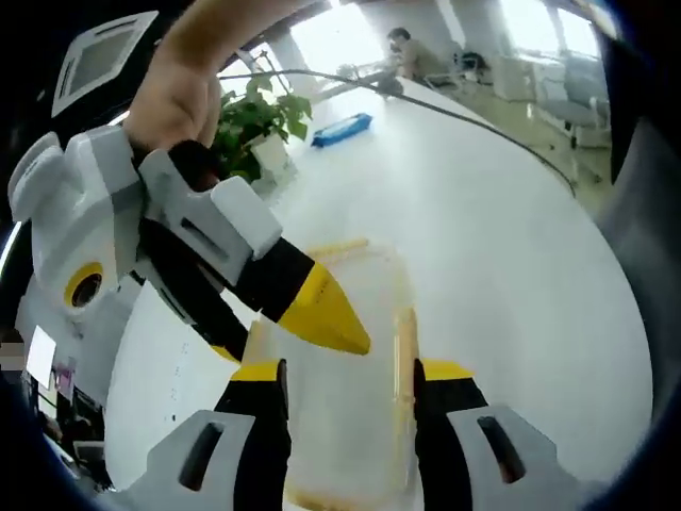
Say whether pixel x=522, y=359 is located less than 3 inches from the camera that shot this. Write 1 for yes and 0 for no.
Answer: 0
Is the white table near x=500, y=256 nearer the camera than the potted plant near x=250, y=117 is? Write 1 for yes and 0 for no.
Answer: 1
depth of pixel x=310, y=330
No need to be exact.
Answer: 4 inches
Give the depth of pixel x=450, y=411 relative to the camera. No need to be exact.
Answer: 2 inches
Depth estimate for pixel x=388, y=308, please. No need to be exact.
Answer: 8 inches
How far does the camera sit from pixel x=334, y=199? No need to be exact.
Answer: 14 inches
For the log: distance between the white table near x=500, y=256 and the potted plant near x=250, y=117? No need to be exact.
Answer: 21 inches
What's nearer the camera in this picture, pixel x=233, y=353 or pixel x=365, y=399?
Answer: pixel x=233, y=353
